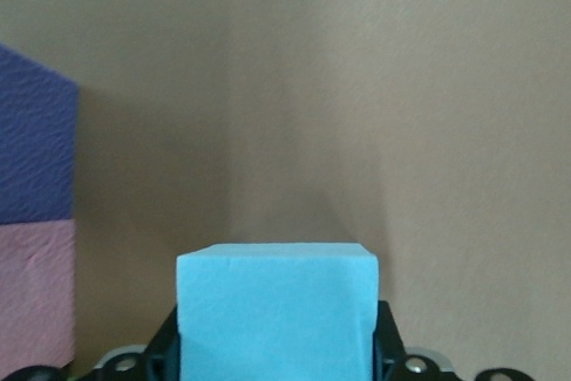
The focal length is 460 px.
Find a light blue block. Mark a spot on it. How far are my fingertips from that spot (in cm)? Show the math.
Where the fingertips would meet: at (283, 338), depth ~ 16.4 cm
Light blue block: at (278, 317), depth ~ 13.3 cm
Forward = object depth - fingertip depth = 13.3 - 16.4 = -3.1 cm
Right of the fingertips ~ 0.1 cm
Down from the fingertips ~ -1.8 cm
Straight-line distance = sqrt(forward**2 + right**2 + down**2) = sqrt((-3.1)**2 + 0.1**2 + (-1.8)**2) = 3.6 cm
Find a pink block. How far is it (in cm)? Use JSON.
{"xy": [1, 278], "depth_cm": 15.0}
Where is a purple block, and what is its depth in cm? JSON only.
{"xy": [5, 109], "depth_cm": 15.2}
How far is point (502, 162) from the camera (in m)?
0.190
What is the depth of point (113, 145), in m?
0.196
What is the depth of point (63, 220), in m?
0.187
